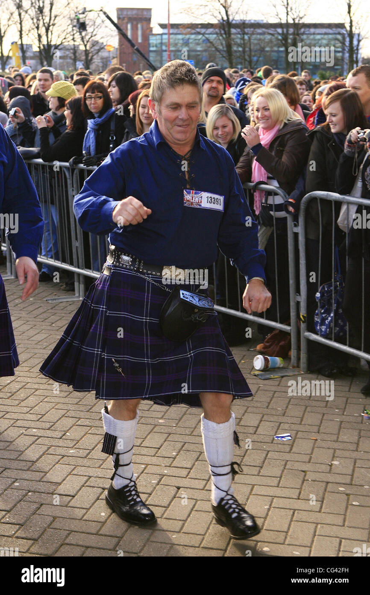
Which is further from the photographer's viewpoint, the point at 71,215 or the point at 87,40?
the point at 87,40

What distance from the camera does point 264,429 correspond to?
4.52m

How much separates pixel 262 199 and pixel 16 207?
2882mm

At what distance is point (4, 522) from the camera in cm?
345

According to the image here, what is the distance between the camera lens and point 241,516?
10.8 feet

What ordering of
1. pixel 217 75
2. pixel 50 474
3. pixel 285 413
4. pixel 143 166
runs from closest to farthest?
pixel 143 166
pixel 50 474
pixel 285 413
pixel 217 75

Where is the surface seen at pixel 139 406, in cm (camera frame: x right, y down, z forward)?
(-31, 75, 496)

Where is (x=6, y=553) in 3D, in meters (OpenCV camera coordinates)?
(-0.78, 1.12, 3.17)

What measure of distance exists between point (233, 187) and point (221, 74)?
4437mm

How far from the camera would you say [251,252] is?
3418mm

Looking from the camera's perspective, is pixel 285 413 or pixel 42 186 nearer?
pixel 285 413

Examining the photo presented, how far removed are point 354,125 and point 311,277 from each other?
113cm

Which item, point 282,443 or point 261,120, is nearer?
point 282,443

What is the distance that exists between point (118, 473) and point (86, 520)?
0.87ft

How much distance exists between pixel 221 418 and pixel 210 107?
15.7 feet

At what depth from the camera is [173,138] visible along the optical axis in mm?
3141

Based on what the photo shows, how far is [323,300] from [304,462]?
5.11 feet

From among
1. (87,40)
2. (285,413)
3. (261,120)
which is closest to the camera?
(285,413)

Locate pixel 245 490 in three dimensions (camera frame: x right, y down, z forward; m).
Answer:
(0.31, 1.00, 3.74)

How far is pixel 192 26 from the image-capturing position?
35.4 m

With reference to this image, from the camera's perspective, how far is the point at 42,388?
5324 mm

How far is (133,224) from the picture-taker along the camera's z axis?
121 inches

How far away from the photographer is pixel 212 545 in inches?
127
